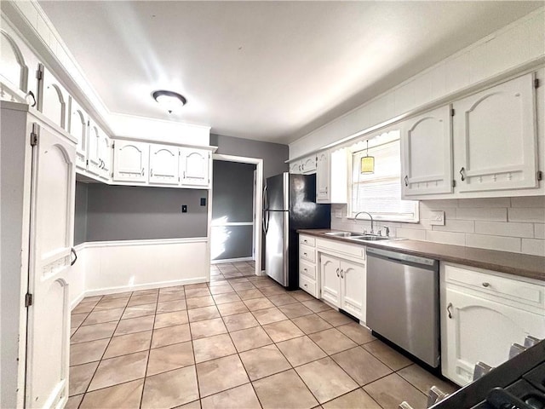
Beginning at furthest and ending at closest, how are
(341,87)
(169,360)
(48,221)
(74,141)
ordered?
(341,87) → (169,360) → (74,141) → (48,221)

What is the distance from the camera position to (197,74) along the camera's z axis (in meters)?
2.19

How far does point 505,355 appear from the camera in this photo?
4.28ft

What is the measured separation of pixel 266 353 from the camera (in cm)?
193

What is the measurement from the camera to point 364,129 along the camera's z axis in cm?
270

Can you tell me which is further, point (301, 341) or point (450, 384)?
point (301, 341)

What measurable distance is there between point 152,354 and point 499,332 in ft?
7.96

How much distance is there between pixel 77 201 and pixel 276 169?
2.99m

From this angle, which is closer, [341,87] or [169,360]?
[169,360]

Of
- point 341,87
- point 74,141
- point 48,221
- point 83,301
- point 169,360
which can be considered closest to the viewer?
point 48,221

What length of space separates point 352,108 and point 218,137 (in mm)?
2209

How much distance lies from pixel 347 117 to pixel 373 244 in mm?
1728

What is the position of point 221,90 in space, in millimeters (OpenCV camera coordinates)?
(-550, -1235, 2498)

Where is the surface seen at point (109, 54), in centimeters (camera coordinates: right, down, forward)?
(-135, -125, 191)

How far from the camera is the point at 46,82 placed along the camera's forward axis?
151 centimetres

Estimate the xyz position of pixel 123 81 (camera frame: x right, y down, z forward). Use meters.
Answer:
(-1.50, -1.24, 2.32)

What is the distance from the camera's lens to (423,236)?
2.28 m

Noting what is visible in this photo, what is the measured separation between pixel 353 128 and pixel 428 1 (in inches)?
59.5

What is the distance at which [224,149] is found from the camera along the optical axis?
13.1ft

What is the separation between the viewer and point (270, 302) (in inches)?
117

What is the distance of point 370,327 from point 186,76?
9.74 feet

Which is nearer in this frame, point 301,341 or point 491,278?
point 491,278

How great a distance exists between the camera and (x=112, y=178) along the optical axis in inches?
120
